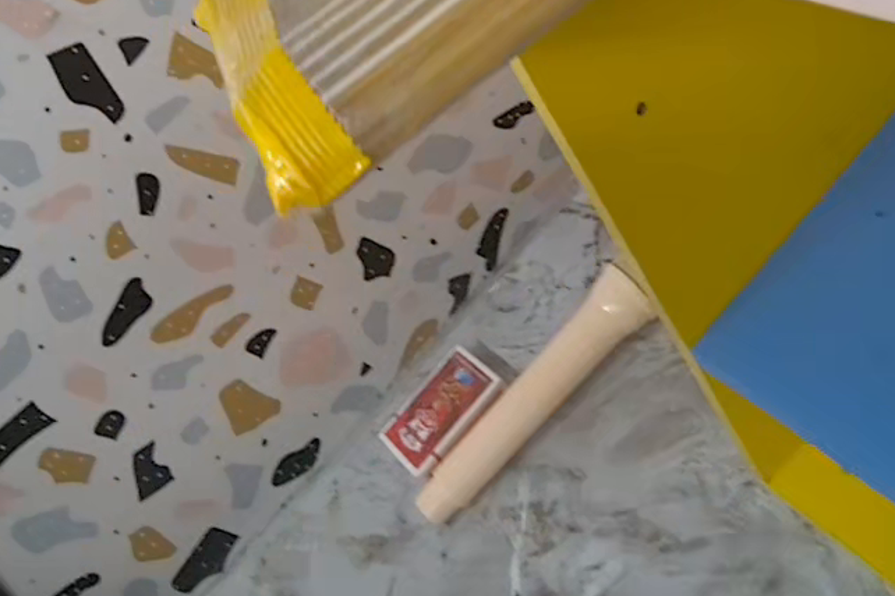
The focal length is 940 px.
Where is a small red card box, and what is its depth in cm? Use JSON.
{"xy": [439, 407], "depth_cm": 69.6}
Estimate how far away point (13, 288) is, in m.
0.64
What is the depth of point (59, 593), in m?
0.71
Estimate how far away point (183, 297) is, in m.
0.71
